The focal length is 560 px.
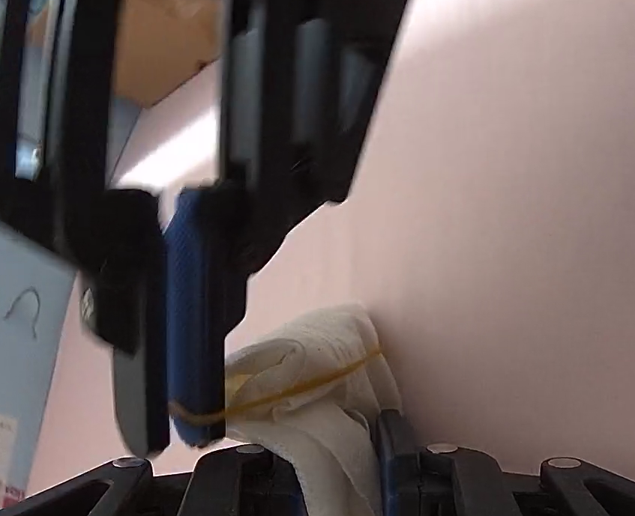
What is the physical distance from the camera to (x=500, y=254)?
16.4 cm

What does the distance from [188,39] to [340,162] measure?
32.9 centimetres

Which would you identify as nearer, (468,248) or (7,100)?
(7,100)

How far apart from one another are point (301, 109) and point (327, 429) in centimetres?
7.3

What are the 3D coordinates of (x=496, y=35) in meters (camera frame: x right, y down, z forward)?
(0.072, -0.093, 0.209)

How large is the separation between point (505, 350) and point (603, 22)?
126 millimetres

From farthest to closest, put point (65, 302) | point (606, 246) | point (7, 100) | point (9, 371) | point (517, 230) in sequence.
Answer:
point (65, 302) → point (9, 371) → point (517, 230) → point (606, 246) → point (7, 100)

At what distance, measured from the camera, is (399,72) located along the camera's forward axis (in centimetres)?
24.2

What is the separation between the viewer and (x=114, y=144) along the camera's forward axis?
500 mm

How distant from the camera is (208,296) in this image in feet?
0.389

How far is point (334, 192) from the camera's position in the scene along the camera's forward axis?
0.434 ft

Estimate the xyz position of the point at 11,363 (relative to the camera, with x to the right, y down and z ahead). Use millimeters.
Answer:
(-236, 77, 378)

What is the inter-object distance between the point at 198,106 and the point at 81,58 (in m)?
0.331

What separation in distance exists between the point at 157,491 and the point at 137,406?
0.024 meters

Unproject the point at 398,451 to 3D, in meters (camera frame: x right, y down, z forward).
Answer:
(0.015, 0.038, 0.104)

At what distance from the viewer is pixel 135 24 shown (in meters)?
0.390

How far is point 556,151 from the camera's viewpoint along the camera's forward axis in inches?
6.48

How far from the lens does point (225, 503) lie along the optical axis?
0.082 metres

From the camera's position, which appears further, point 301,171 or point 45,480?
point 45,480

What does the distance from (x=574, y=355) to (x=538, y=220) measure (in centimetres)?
4.5

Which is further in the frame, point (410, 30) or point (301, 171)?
point (410, 30)

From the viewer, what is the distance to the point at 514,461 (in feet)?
0.430

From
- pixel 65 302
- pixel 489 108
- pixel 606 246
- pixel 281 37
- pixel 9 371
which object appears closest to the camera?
pixel 281 37
